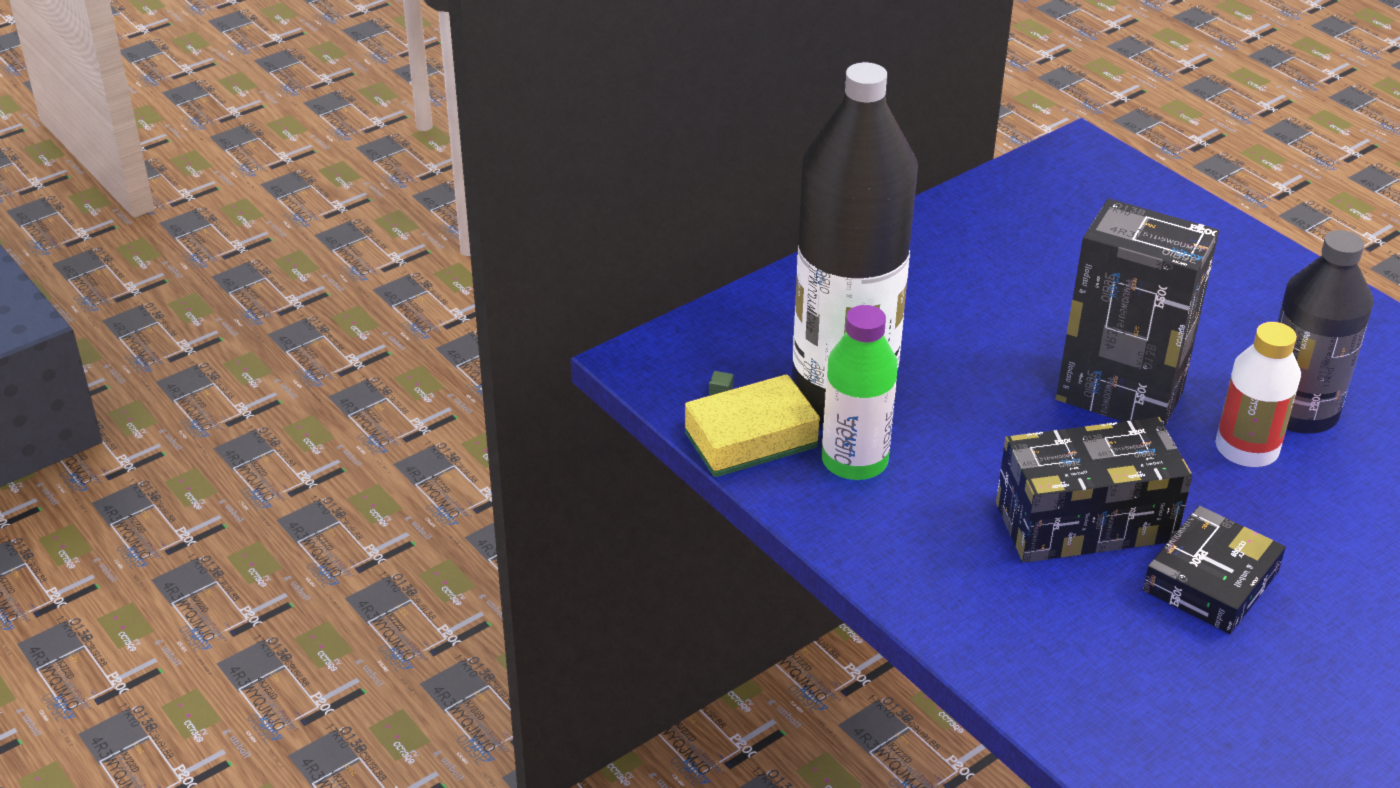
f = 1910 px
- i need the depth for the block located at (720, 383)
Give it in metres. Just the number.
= 1.6
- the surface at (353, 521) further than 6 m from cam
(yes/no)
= no
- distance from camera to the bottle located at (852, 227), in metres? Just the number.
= 1.4
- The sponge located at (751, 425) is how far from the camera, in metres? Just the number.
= 1.5
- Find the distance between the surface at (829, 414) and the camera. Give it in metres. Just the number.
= 1.5
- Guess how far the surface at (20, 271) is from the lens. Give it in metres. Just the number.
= 2.6
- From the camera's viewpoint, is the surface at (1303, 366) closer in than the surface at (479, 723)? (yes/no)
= yes
